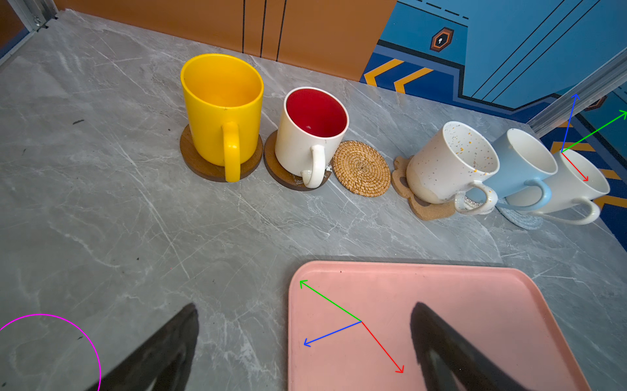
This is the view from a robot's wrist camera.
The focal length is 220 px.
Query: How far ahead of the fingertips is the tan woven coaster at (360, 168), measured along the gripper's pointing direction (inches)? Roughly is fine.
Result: 11
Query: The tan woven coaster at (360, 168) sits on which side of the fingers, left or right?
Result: right
